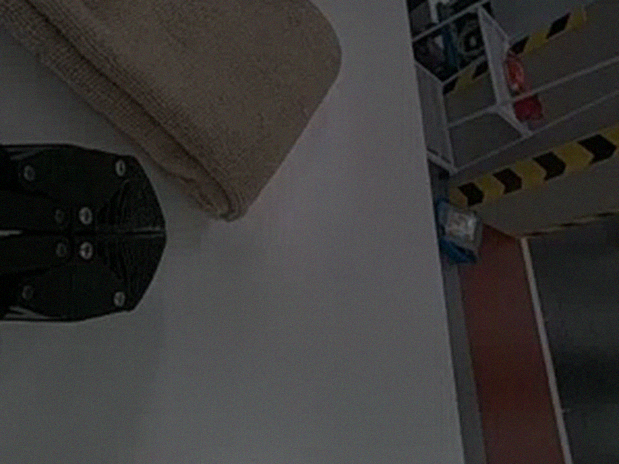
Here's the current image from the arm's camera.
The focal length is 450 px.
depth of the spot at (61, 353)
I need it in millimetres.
I'd estimate 194 mm.
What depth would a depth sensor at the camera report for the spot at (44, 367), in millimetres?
Somewhere near 188 mm.
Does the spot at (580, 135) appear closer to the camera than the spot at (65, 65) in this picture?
no
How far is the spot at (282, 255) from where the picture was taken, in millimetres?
Somewhere near 299 mm.
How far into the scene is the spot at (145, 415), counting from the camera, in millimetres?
I'd say 211 mm.
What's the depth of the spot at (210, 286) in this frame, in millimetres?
Around 256 mm.
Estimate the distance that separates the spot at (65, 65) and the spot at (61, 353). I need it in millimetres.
It comes to 131 mm.
